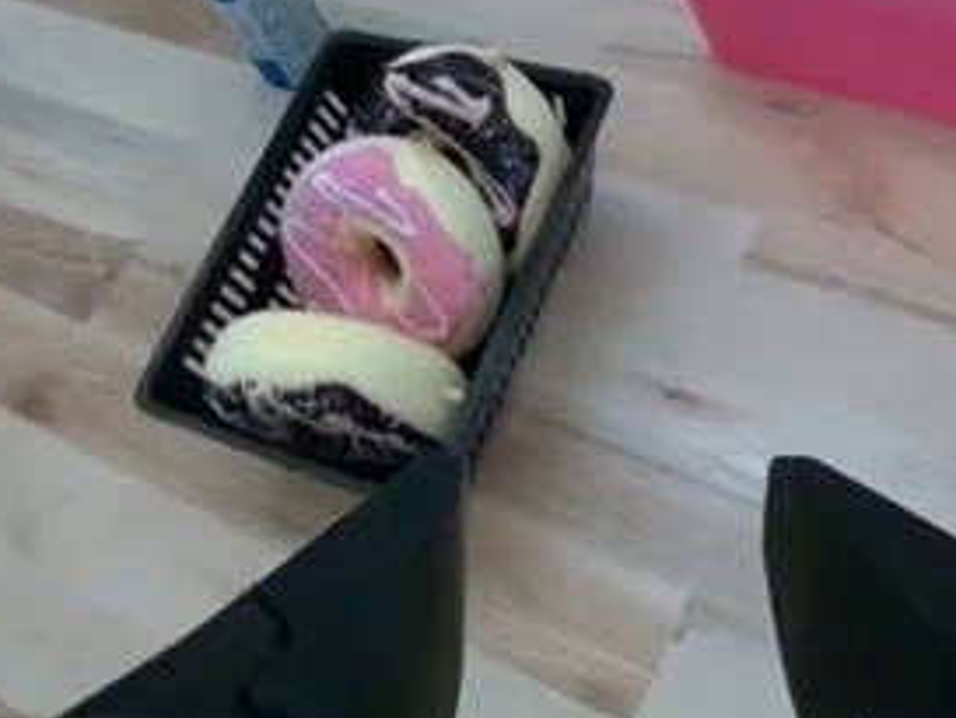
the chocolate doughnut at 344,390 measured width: 43 mm
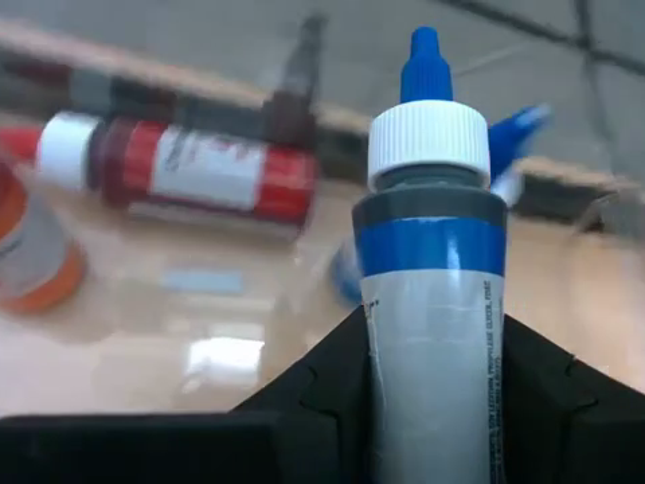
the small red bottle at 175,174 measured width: 36 mm
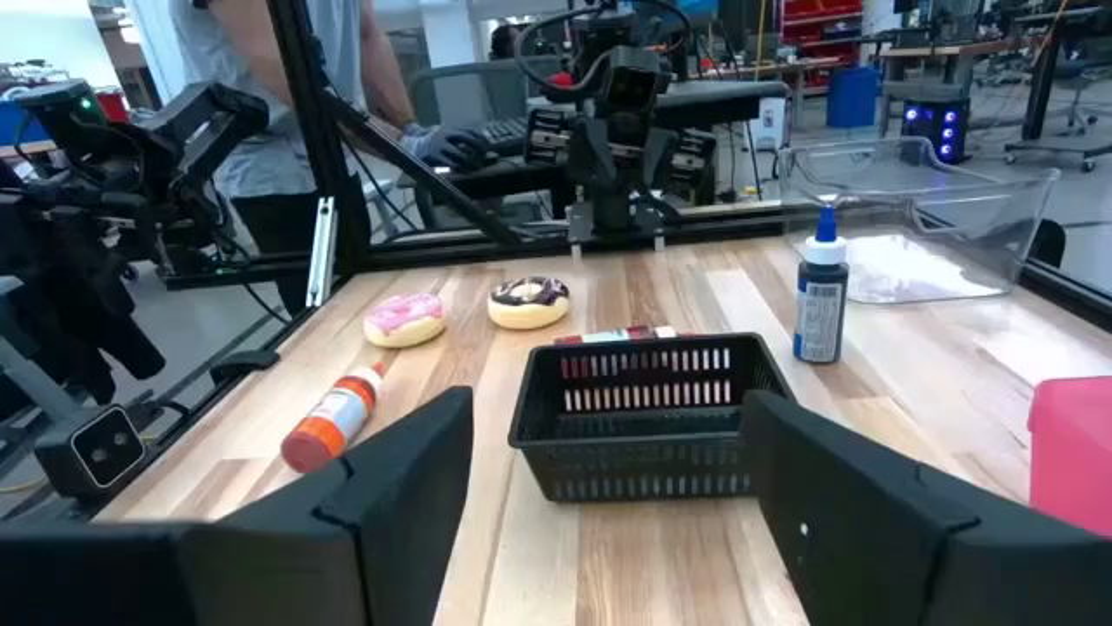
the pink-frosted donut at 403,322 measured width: 76 mm
